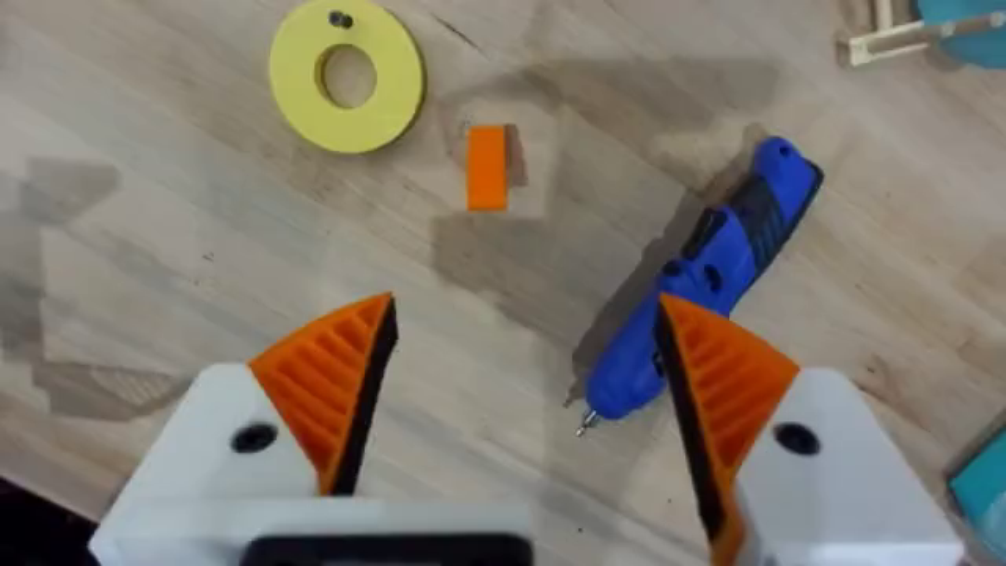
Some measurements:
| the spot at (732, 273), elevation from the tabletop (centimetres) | 4.0 |
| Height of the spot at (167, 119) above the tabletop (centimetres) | 0.0 |
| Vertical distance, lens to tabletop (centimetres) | 37.2 |
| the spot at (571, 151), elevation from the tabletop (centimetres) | 0.0 |
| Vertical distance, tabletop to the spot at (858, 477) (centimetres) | 30.4 |
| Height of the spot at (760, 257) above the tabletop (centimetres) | 3.7 |
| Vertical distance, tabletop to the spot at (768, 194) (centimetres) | 3.4 |
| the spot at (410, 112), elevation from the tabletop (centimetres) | 1.6 |
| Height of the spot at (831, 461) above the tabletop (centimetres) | 30.0 |
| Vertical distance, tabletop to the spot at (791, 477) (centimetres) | 30.3 |
